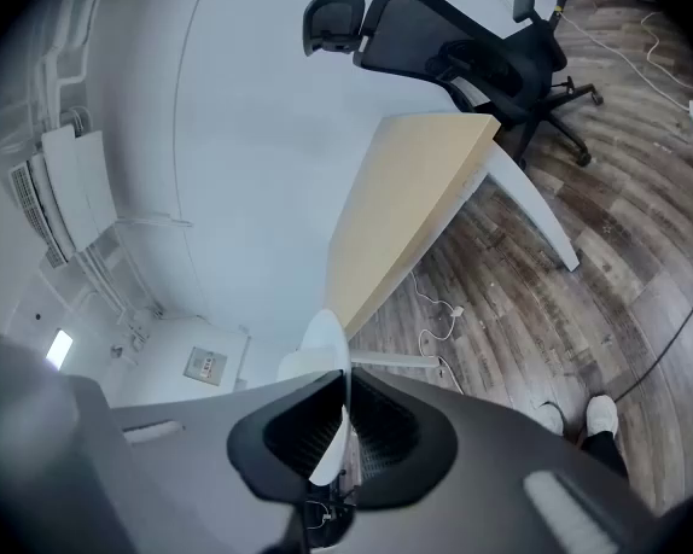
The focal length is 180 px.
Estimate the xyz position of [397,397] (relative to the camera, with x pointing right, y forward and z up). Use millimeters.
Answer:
(22, 69, -52)

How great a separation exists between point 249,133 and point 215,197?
0.568 metres

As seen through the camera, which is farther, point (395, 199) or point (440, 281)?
point (440, 281)

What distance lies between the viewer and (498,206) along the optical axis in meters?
0.836

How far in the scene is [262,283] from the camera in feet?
5.957

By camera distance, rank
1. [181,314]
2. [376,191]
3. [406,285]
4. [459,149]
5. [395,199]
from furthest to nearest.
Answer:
[181,314]
[406,285]
[376,191]
[395,199]
[459,149]

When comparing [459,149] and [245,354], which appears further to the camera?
[245,354]

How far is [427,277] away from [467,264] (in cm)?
36.3

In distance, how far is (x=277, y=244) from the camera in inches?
59.03

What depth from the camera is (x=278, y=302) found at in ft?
6.612

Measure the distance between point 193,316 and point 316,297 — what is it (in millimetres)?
2141

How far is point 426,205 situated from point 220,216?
1597mm

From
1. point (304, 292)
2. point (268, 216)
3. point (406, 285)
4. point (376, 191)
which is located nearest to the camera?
point (376, 191)

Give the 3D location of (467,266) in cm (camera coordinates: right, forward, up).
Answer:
(74.0, 99.3, 7.0)

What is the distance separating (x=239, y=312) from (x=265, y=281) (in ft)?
2.610

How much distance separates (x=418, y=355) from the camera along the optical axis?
1.197 meters

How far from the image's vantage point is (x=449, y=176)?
0.259 m

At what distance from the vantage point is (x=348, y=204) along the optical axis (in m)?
1.121

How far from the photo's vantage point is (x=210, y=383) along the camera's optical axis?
77.40 inches

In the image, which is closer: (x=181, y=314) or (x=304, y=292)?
(x=304, y=292)

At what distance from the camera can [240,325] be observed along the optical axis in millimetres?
2413

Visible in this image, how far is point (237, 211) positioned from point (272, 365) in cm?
220.3

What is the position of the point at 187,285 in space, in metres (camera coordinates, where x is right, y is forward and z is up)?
(-1.984, 1.874, -0.095)
